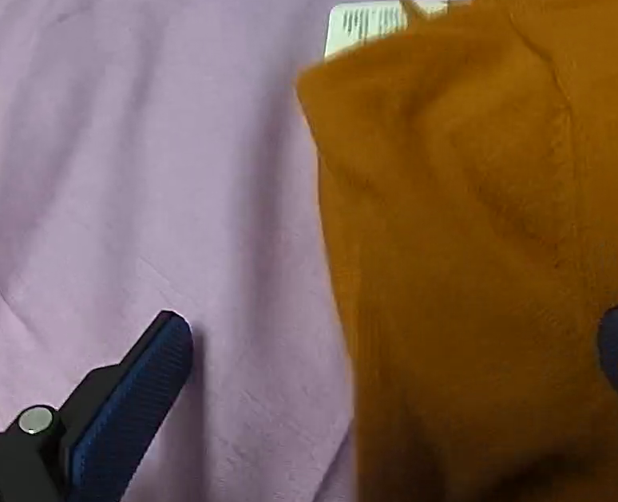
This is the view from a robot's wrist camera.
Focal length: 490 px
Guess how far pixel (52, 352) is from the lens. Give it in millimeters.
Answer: 141 millimeters
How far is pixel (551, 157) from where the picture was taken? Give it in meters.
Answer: 0.111 meters
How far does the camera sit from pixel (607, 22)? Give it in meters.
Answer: 0.122 meters
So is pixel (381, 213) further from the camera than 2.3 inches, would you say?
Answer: Yes
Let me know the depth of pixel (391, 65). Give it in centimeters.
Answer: 13.3 centimeters
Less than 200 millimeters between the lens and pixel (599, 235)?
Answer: Yes
